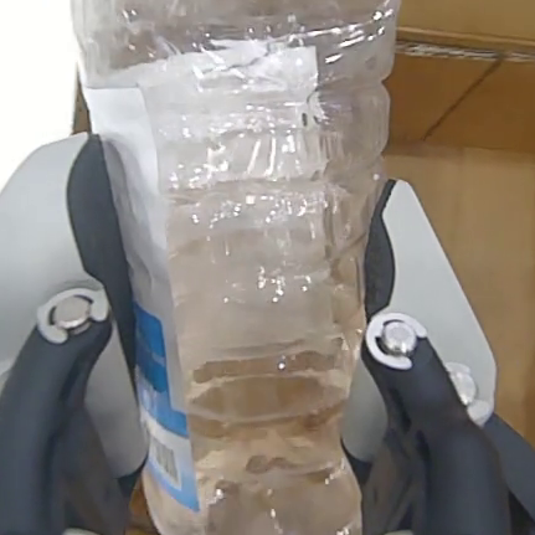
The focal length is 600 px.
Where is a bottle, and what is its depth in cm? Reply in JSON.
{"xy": [235, 15], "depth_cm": 10.1}
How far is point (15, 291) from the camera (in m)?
0.096
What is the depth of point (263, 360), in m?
0.116
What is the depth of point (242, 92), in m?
0.104
